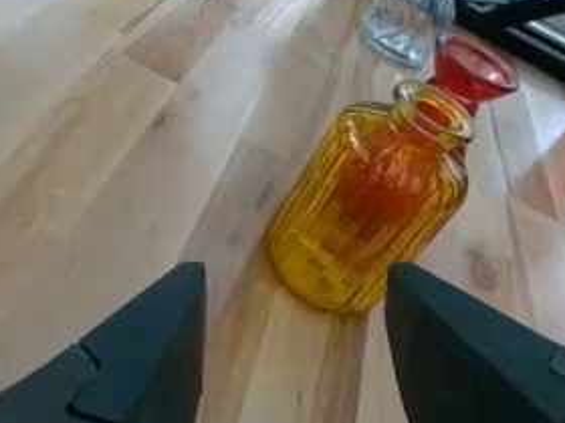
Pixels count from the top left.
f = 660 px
Looking at this photo's reflection in a mirror, which side of the picture is the amber vase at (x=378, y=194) on, right or left?
A. left B. right
Answer: A. left
Suppose a half-photo thumbnail must exclude the amber vase. Which half, right or left, should it show?
A. left B. right
Answer: A. left
